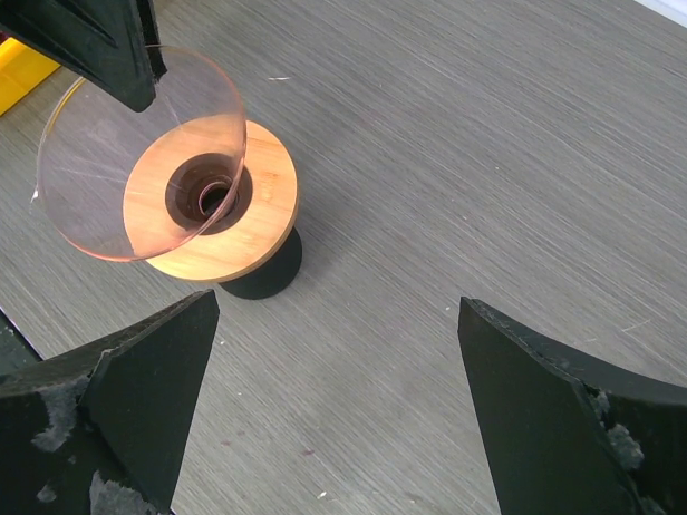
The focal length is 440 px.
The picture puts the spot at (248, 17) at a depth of 514mm.
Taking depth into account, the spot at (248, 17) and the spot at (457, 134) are 288mm apart.
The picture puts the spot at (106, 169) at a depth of 271mm.
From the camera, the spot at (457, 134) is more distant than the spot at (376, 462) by 82mm.
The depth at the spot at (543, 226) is 418mm.
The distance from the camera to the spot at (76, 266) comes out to 438mm.
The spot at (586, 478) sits 74mm from the camera.
